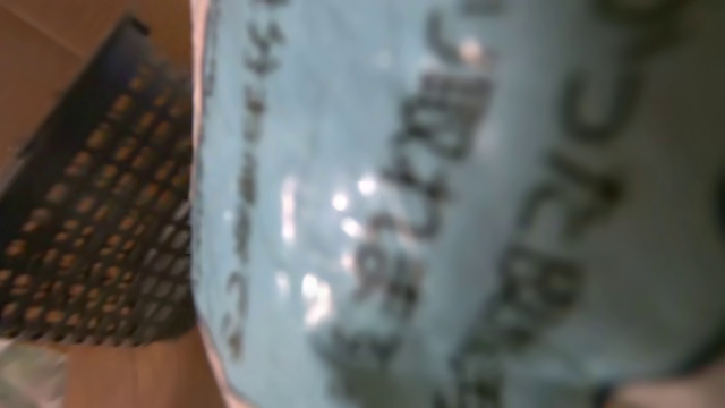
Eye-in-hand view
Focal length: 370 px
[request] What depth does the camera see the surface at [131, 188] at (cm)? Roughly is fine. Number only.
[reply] 41
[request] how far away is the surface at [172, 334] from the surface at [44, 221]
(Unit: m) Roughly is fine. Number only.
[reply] 0.24
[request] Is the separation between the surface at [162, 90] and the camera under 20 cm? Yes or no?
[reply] No.
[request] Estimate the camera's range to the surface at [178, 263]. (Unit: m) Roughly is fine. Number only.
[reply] 0.48
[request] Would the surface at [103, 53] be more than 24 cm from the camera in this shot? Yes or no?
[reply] Yes.
